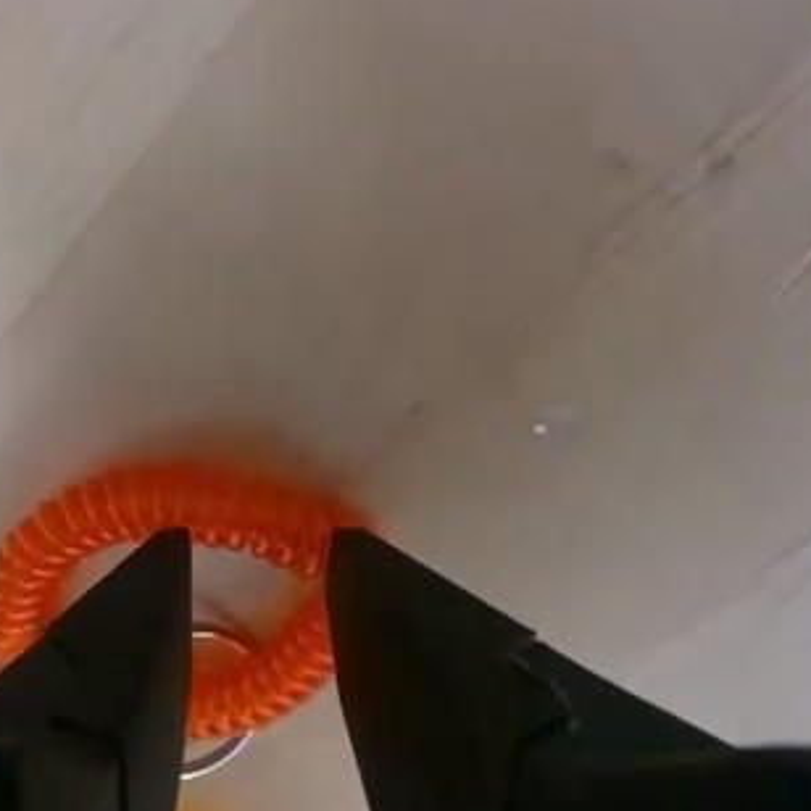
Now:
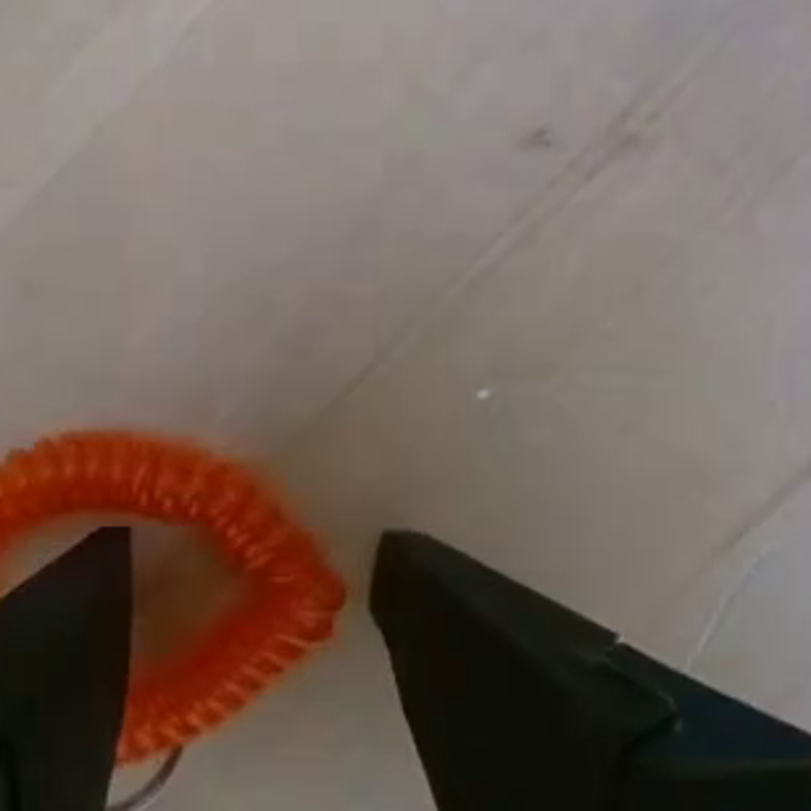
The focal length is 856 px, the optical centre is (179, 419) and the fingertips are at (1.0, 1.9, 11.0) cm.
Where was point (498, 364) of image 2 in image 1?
[559, 397]
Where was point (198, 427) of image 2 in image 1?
[264, 450]
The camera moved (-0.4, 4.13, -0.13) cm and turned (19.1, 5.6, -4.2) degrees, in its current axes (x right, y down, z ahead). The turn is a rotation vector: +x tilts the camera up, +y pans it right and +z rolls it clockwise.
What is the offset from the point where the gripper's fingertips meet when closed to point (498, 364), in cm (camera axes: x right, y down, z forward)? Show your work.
Match in image 1: (559, 397)
Lens distortion: small
With the camera's turn undone = (559, 397) rotated by (-19.1, -5.6, 4.2) degrees = (469, 712)
Shift in y = 712 - 364 = 348 px
Pixels from centre = 712 - 419 = 293 px
Depth = (focal length * move down - pixels from centre * move ahead) / shift = (856 * 4.13 - 293 * (-0.13)) / 348 = (3535.28 - (-38.09)) / 348 = 3573.37 / 348 = 10.3 cm
Right of the camera = (x - centre x) * depth / focal length = (498 - 179) * 10.3 / 856 = 3.8 cm
Down from the camera = (y - centre y) * depth / focal length = (364 - 419) * 10.3 / 856 = -0.7 cm
Offset = (right, down, depth) - fingertips = (3.8, -0.7, 10.3) - (1.0, 1.9, 11.0) = (2.8, -2.6, -0.7) cm
Is that point where the fingertips would close? no
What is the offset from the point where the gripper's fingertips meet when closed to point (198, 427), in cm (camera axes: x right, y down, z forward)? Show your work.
Match in image 1: (264, 450)
Lens distortion: small
With the camera's turn undone = (264, 450) rotated by (-19.1, -5.6, 4.2) degrees = (169, 753)
Shift in y = 753 - 427 = 326 px
Pixels from centre = 753 - 419 = 334 px
Depth = (focal length * move down - pixels from centre * move ahead) / shift = (856 * 4.13 - 334 * (-0.13)) / 326 = (3535.28 - (-43.42)) / 326 = 3578.7 / 326 = 11.0 cm
Right of the camera = (x - centre x) * depth / focal length = (198 - 179) * 11.0 / 856 = 0.2 cm
Down from the camera = (y - centre y) * depth / focal length = (427 - 419) * 11.0 / 856 = 0.1 cm
Offset = (right, down, depth) - fingertips = (0.2, 0.1, 11.0) - (1.0, 1.9, 11.0) = (-0.8, -1.8, 0.0) cm
Is that point where the fingertips would close? maybe
